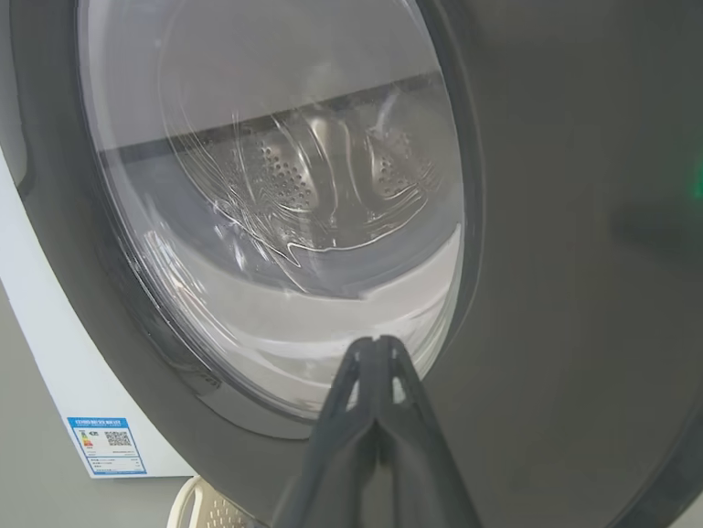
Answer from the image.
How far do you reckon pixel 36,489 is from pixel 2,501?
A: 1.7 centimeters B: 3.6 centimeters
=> B
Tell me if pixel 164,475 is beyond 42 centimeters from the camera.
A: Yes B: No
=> A
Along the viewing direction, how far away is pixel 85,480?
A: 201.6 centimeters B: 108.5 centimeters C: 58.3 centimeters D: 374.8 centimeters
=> C
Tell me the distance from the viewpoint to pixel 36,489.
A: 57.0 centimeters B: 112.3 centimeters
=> A
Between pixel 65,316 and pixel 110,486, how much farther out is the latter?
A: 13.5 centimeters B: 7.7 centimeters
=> A
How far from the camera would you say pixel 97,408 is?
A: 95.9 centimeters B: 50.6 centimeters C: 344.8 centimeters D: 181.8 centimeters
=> B
